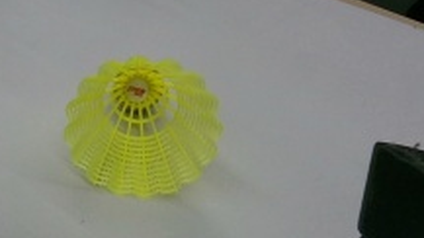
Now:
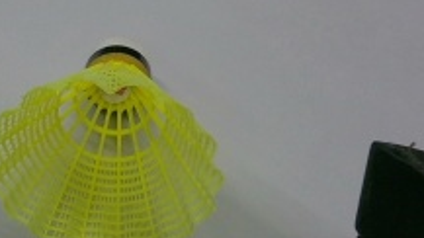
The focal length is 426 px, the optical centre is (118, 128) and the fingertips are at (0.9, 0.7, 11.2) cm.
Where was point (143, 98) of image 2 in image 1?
[159, 96]
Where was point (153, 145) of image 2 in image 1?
[167, 125]
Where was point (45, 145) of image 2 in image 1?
[94, 120]
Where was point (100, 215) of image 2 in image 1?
[132, 173]
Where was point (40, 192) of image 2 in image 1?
[91, 151]
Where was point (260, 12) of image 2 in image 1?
[236, 52]
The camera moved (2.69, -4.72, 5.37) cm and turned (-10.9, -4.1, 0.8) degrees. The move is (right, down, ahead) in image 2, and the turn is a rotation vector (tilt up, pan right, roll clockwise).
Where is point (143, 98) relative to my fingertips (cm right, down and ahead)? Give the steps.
In image 1: (159, 96)
Lens distortion: small
Without the rotation = (159, 96) rotated by (10.9, 4.1, -0.8) degrees = (191, 11)
Disparity in y = 11 - 98 = -87 px
Pixels from centre = 11 - 128 = -117 px
Depth = (focal length · move down - pixels from centre · move ahead) / disparity = (426 · (-4.72) - (-117) · 5.37) / (-87) = (-2010.72 - (-628.29)) / (-87) = -1382.43 / (-87) = 15.9 cm
Right of the camera = (x - centre x) · depth / focal length = (143 - 118) · 15.9 / 426 = 0.9 cm
Down from the camera = (y - centre y) · depth / focal length = (98 - 128) · 15.9 / 426 = -1.1 cm
Offset = (right, down, depth) - fingertips = (0.9, -1.1, 15.9) - (0.9, 0.7, 11.2) = (0.0, -1.8, 4.7) cm
Between the fingers? no
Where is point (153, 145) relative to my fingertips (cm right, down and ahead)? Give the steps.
In image 1: (167, 125)
Lens distortion: small
Without the rotation = (167, 125) rotated by (10.9, 4.1, -0.8) degrees = (199, 41)
Disparity in y = 41 - 145 = -104 px
Pixels from centre = 41 - 128 = -87 px
Depth = (focal length · move down - pixels from centre · move ahead) / disparity = (426 · (-4.72) - (-87) · 5.37) / (-104) = (-2010.72 - (-467.19)) / (-104) = -1543.53 / (-104) = 14.8 cm
Right of the camera = (x - centre x) · depth / focal length = (153 - 118) · 14.8 / 426 = 1.2 cm
Down from the camera = (y - centre y) · depth / focal length = (145 - 128) · 14.8 / 426 = 0.6 cm
Offset = (right, down, depth) - fingertips = (1.2, 0.6, 14.8) - (0.9, 0.7, 11.2) = (0.3, -0.1, 3.6) cm
Between the fingers? no
